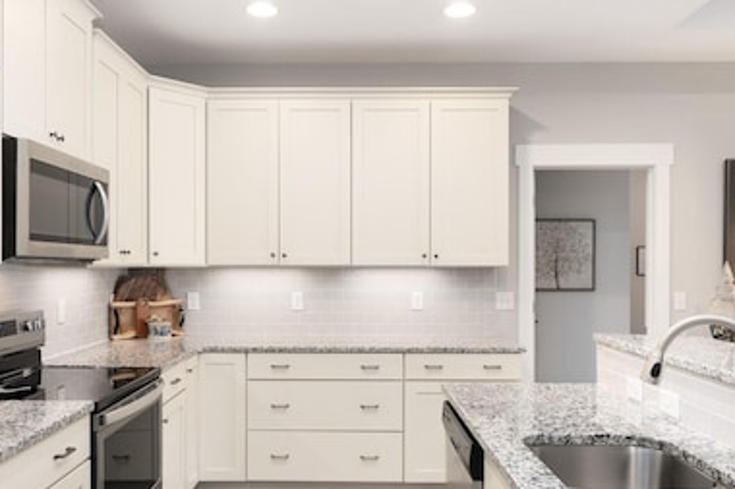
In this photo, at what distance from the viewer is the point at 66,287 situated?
10.6 ft

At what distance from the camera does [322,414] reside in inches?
146

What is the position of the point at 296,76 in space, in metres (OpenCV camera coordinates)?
(-0.48, -1.12, 4.32)

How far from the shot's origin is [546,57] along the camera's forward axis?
4240mm

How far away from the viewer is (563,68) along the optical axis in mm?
4366

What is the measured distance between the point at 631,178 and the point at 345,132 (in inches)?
142

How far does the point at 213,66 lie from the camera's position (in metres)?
4.32

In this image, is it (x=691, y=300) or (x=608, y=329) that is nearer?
(x=691, y=300)

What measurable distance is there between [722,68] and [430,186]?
216cm

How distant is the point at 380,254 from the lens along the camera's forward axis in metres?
3.98

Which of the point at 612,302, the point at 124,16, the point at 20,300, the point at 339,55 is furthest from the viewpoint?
the point at 612,302

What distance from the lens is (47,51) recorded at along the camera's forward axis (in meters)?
2.45

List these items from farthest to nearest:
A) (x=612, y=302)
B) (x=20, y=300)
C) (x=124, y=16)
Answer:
(x=612, y=302), (x=124, y=16), (x=20, y=300)

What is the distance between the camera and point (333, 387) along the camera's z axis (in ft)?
12.2

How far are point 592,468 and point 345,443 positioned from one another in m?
2.20

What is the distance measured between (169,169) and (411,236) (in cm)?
151

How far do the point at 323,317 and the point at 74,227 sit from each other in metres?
2.01

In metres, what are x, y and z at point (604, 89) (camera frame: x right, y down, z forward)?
(1.57, -1.02, 4.37)

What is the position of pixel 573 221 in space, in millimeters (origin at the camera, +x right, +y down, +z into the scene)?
(1899, -207, 6030)

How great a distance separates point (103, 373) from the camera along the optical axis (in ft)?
8.48

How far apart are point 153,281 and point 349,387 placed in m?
1.45

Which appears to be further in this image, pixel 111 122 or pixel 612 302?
pixel 612 302

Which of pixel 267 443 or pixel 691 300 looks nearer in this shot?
pixel 267 443
